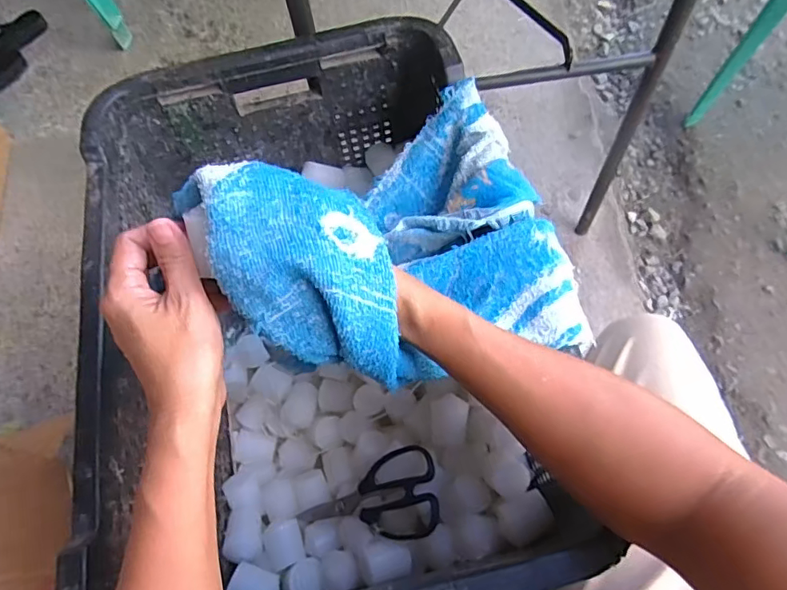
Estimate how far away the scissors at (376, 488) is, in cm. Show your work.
Edges: (305, 524), (419, 445)
True size parallel to the image plane: about 14.1 cm
Size in pixels = sqrt((419 - 305)^2 + (524 - 445)^2) = 139 px
Focal length: about 540 px
Depth = focal length * true size / size in pixels = 540 * 14.1 / 139 = 54.8 cm
